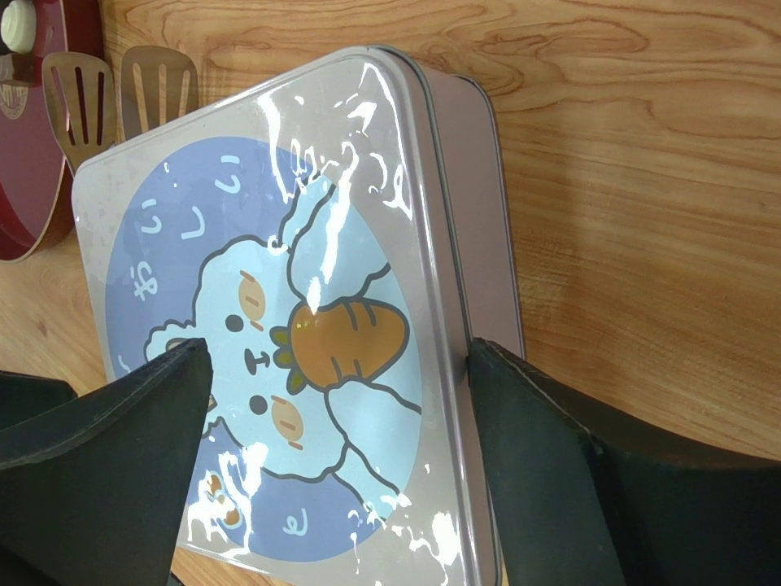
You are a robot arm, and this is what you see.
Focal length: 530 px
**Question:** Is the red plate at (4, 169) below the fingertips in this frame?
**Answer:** No.

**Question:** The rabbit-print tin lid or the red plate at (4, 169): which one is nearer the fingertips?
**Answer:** The rabbit-print tin lid.

